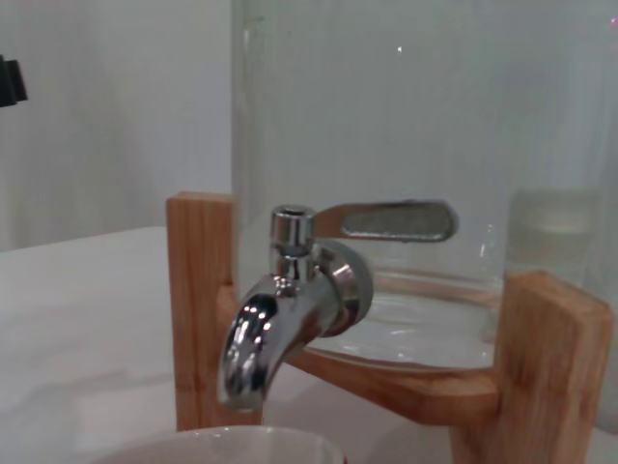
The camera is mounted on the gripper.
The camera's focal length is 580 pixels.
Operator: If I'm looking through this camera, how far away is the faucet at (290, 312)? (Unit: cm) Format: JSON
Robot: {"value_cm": 17.7}
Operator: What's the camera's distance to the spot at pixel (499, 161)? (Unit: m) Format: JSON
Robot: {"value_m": 0.193}
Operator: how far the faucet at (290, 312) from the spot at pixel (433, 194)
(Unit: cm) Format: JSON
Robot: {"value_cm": 6.1}
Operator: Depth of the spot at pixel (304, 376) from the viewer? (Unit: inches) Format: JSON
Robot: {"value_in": 15.9}
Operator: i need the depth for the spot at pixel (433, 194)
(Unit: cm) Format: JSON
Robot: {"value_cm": 19.2}
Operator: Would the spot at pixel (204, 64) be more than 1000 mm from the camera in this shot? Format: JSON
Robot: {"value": false}
